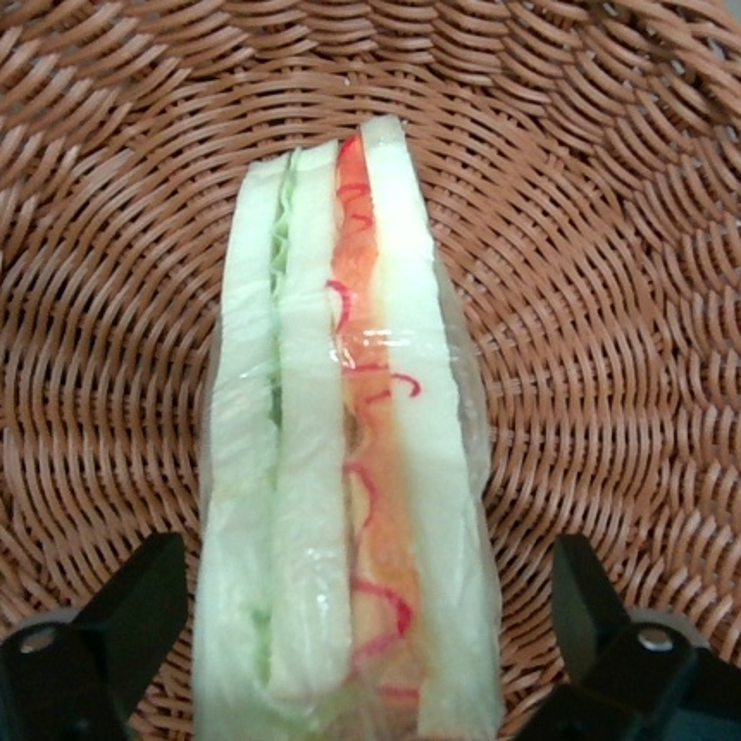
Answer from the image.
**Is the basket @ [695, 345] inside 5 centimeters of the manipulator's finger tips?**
Nope

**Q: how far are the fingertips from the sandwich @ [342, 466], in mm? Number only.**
54

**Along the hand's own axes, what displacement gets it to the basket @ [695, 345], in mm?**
right: 98, up: 41 and forward: 53

